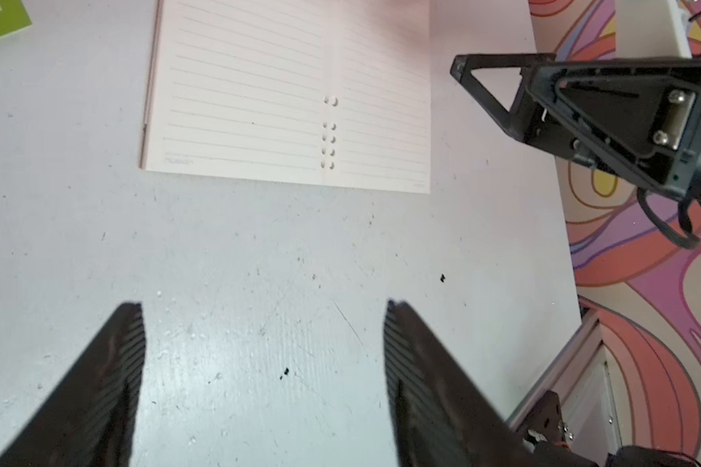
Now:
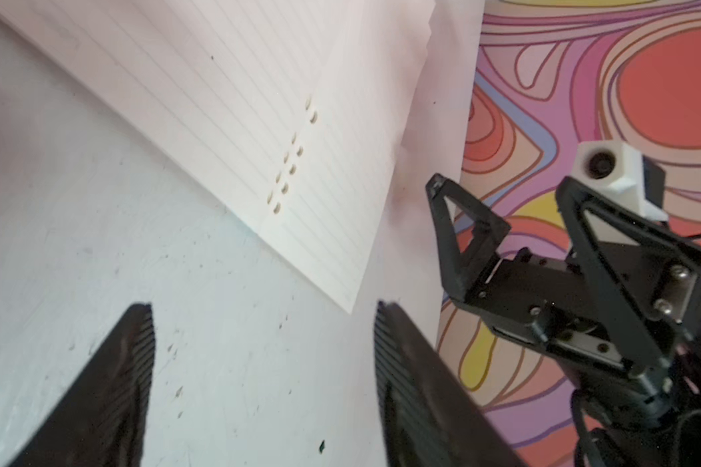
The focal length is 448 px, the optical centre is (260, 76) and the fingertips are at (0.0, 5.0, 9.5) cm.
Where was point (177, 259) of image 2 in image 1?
[282, 218]
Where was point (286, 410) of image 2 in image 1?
[398, 265]
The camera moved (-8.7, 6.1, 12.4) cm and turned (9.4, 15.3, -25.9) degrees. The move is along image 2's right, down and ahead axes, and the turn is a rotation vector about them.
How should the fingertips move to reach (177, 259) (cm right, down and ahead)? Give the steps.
Same point in image 1: (282, 218)
Lens distortion: small, but non-square pixels can throw off triangulation
Estimated depth ≈ 16.4 cm
Right of the camera ≈ -3.0 cm
Down from the camera ≈ 6.3 cm
Offset = (right, down, depth) - fingertips = (-3.0, 6.3, 16.4) - (0.0, 5.0, 9.5) = (-3.0, 1.3, 6.9) cm
Between the fingers? no
